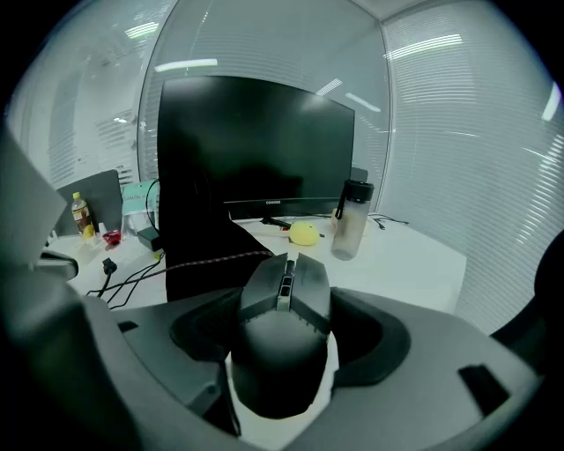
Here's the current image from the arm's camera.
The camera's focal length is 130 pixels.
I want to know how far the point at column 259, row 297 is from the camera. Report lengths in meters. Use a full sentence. The estimated depth of the point at column 259, row 297 from the camera is 0.067 meters.
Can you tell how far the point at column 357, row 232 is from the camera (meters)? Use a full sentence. From where the picture was taken, the point at column 357, row 232 is about 0.291 meters away.
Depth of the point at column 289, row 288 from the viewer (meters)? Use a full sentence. The point at column 289, row 288 is at a depth of 0.073 meters.
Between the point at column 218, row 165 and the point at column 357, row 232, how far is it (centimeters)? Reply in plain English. Straight-line distance, the point at column 357, row 232 to the point at column 218, row 165: 37.6 centimeters.
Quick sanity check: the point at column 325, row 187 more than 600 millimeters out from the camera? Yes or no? No
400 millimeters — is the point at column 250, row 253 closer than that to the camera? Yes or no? Yes
